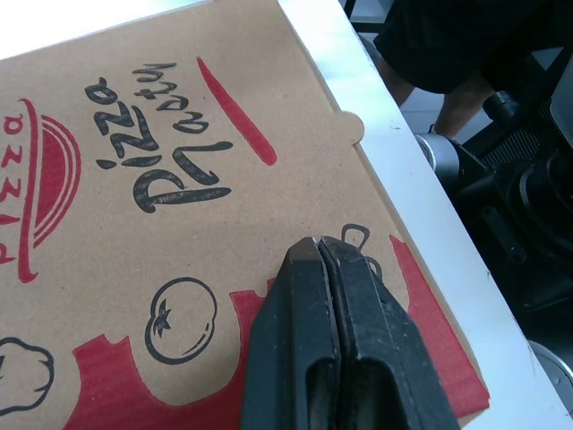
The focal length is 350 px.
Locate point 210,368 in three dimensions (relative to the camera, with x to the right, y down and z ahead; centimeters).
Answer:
(-2.0, 3.9, 9.0)

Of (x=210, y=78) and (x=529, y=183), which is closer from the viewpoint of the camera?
(x=210, y=78)

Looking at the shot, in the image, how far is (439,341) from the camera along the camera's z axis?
3.63 inches

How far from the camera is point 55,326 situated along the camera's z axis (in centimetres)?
9.8

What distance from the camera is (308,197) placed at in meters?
0.112

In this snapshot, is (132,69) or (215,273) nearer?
(215,273)

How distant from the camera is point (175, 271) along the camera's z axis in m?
0.101

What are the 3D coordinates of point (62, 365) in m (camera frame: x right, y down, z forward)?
(-0.060, 0.040, 0.093)

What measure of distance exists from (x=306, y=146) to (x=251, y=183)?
23 millimetres

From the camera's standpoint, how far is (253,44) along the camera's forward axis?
0.483ft

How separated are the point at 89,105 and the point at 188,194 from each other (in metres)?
0.060

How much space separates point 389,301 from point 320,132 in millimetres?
71

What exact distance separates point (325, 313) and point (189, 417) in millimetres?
48

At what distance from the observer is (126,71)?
14.4 centimetres

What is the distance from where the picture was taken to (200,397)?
0.285 ft

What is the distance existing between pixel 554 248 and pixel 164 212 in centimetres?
31.3

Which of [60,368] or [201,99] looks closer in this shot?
[60,368]

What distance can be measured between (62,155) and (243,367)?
0.099 meters

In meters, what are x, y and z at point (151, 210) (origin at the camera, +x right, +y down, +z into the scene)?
(-0.044, -0.001, 0.115)

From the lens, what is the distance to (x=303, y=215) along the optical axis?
0.109 m

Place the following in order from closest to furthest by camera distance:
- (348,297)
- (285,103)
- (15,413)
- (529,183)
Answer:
(348,297)
(15,413)
(285,103)
(529,183)

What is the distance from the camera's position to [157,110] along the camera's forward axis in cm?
13.5

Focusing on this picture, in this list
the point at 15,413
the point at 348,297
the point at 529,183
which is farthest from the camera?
the point at 529,183
